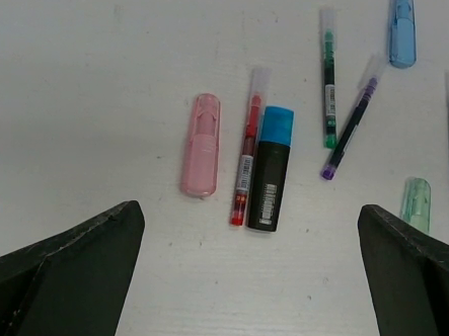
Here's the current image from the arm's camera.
Query: Nearer to the end effector: the blue-capped marker at (402,27) or the red pen at (260,73)? Return JSON.
Result: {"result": "red pen"}
Query: The purple pen at (377,63) on the left side of the tool? Return JSON.
Result: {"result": false}
Query: I need the distance between the fingertips and the green pen at (327,14). In cm, please. Return JSON.
Result: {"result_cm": 30.1}
Query: how far in front of the tool tip is the purple pen at (377,63), along the approach
In cm, please. Return JSON.
Result: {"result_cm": 25.0}
